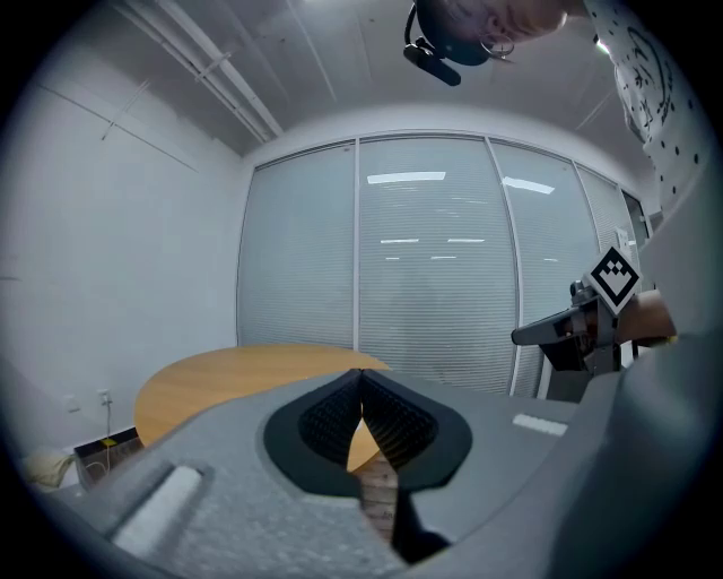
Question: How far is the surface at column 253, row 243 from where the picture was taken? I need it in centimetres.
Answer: It's roughly 135.1 centimetres from the lens.

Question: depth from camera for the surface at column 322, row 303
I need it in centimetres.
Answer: The surface at column 322, row 303 sits about 117.7 centimetres away.

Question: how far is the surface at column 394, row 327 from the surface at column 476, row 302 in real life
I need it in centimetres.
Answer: 56.1 centimetres

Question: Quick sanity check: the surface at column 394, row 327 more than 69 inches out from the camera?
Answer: nope

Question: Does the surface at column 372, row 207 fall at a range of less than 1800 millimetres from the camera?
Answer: yep

